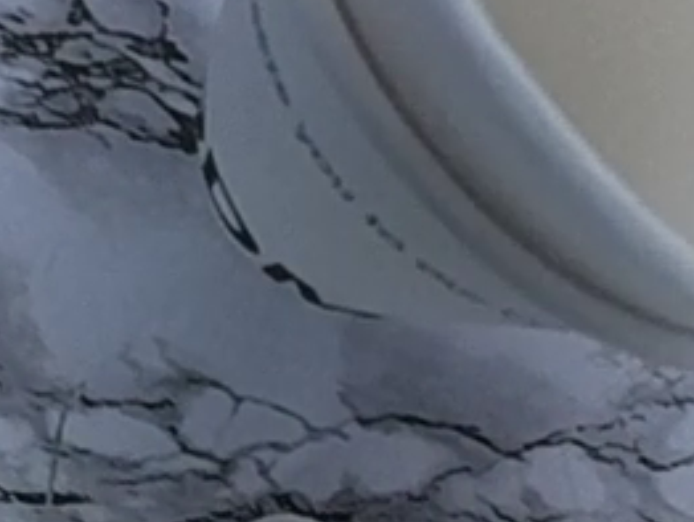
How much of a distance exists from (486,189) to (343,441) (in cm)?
12.0

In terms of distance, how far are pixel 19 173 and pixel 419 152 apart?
0.117m

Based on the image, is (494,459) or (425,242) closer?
(425,242)

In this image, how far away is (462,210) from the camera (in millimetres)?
66

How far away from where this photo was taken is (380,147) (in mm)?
68

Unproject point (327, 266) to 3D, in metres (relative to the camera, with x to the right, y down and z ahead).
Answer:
(-0.003, 0.001, 0.124)

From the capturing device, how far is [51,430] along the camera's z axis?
157mm

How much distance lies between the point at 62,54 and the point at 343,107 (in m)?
0.113

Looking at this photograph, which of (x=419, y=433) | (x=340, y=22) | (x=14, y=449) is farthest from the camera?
(x=419, y=433)

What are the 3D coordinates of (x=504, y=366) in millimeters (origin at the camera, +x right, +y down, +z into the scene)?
(33, 22, 187)

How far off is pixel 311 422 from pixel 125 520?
0.040m

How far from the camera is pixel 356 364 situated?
0.177m

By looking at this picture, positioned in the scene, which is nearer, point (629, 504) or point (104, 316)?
point (104, 316)

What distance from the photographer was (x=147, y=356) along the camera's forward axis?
164 millimetres

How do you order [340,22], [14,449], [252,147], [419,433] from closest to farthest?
[340,22]
[252,147]
[14,449]
[419,433]

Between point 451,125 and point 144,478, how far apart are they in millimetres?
123

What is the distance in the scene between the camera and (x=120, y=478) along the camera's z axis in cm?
16.0

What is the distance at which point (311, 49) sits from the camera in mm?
67

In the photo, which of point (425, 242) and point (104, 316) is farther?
point (104, 316)

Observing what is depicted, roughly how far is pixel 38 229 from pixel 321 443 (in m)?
0.067

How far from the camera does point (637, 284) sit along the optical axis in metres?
0.056

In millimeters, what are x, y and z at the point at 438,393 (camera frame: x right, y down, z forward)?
(18, 26, 182)

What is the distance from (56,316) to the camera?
160 mm
